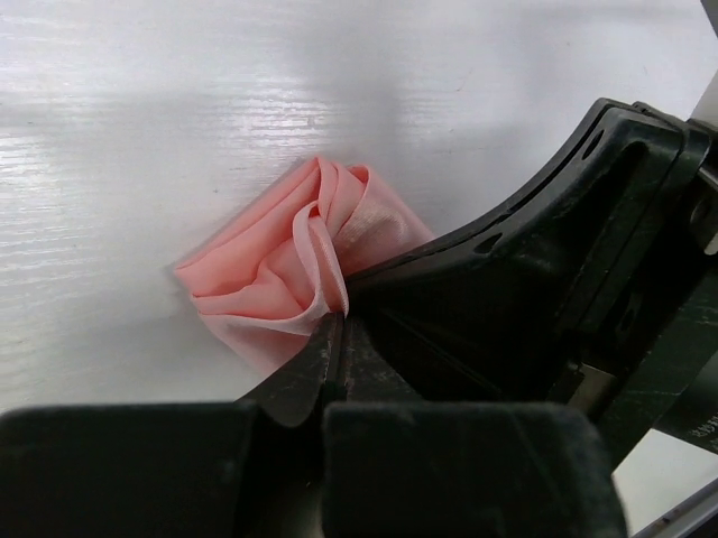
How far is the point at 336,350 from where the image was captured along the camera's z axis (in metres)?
0.108

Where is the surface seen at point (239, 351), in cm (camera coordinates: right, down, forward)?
(-4.5, 2.8, 15.9)

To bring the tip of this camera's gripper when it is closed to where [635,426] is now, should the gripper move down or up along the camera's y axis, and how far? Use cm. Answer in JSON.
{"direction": "down", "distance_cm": 1.9}

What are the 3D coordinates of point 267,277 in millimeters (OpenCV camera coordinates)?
(-33, 1, 154)

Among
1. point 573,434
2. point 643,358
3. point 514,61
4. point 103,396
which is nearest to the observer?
point 573,434

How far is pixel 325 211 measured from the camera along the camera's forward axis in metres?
0.156

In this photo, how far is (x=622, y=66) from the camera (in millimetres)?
226

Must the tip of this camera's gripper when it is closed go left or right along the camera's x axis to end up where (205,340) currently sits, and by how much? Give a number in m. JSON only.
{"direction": "left", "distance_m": 0.051}

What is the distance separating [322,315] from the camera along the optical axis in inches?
5.81

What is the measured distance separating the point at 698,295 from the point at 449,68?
0.436 feet

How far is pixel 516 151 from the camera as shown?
0.673 ft

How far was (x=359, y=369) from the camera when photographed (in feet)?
0.312

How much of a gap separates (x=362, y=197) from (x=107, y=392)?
0.362ft

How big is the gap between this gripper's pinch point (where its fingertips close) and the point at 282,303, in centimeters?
2.3

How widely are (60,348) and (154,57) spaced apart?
0.311 ft

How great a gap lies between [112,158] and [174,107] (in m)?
0.025

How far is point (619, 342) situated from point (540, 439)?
84mm

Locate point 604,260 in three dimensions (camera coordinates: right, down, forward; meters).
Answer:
(0.054, -0.003, 0.098)

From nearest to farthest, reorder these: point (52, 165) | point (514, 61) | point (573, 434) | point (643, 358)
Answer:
point (573, 434), point (643, 358), point (52, 165), point (514, 61)

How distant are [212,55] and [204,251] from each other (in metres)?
0.063

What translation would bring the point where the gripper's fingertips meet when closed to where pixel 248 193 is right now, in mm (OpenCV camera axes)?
(-34, -45, 4)

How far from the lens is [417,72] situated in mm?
173

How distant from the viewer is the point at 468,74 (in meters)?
0.184

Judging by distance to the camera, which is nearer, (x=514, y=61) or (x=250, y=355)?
(x=250, y=355)

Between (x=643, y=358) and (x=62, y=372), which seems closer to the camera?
(x=643, y=358)

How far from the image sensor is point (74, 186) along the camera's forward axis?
12.9 cm

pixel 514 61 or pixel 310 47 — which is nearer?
pixel 310 47
